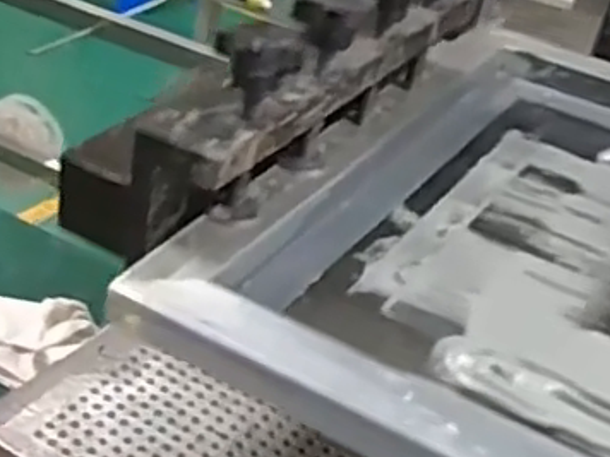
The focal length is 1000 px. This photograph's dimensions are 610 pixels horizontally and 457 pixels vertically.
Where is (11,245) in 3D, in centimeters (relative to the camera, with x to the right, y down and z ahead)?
(-34.7, 1.9, 114.7)

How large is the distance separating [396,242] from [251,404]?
16.1cm

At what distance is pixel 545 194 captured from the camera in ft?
1.873

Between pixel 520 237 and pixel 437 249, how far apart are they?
0.162ft

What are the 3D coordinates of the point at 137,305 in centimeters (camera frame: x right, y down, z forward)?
(-6.7, 3.1, 39.6)

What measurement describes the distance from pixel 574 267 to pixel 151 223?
211 millimetres

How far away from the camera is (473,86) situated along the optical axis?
2.202ft

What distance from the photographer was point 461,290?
1.555 feet

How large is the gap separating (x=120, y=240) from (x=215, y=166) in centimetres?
6.1

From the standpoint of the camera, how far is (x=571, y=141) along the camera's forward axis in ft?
2.079

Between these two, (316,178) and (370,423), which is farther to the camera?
(316,178)

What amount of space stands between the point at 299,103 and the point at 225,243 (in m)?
0.071

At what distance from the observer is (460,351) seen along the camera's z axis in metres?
0.426

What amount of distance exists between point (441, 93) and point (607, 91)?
125 millimetres

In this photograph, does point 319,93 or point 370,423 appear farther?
point 319,93

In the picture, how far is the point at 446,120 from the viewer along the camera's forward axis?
61.1 centimetres

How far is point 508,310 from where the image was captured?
466 millimetres

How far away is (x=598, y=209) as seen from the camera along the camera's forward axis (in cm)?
56.9

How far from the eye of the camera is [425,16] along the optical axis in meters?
0.560

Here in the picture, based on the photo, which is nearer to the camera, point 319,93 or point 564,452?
point 564,452

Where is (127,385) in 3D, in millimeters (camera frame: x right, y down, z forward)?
(-107, 95, 592)
